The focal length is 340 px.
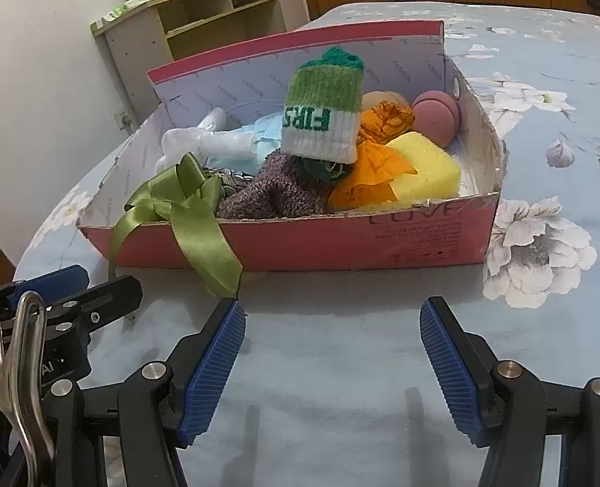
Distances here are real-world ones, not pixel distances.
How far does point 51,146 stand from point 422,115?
1439mm

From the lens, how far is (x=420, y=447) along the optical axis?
12.0 centimetres

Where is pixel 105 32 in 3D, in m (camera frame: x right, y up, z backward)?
(-0.901, 0.897, -1.110)

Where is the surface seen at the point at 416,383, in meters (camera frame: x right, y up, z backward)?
(0.051, -0.065, -0.140)

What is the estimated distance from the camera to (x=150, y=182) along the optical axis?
0.217 metres

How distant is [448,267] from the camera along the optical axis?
17.6cm

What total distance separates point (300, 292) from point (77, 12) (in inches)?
62.87

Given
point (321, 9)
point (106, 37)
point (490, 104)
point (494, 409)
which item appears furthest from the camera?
point (321, 9)

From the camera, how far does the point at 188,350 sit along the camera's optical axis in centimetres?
8.9

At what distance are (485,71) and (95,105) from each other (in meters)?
1.501

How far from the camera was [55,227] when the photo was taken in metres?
0.312

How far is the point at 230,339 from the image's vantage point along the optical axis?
10.6 cm

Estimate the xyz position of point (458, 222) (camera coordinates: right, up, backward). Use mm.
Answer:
(74, 9, -148)

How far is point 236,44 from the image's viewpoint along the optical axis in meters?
0.248

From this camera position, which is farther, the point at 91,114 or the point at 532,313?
the point at 91,114

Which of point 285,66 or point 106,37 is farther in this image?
point 106,37

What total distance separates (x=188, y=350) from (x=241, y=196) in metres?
0.104

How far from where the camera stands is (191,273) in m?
0.220

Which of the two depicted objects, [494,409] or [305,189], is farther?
[305,189]

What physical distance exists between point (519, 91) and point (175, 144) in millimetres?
327

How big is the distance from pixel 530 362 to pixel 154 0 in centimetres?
143.6

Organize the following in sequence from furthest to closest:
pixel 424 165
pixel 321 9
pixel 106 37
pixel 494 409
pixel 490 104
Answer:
pixel 321 9 → pixel 106 37 → pixel 490 104 → pixel 424 165 → pixel 494 409

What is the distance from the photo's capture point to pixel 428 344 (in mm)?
106
